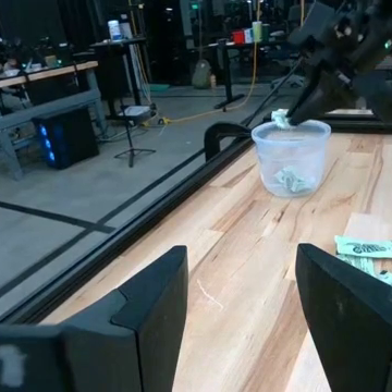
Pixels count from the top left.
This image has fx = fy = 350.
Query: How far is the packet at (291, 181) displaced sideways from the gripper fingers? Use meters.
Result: 0.091 m to the right.
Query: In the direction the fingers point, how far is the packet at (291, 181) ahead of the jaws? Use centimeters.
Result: 35.5 cm.
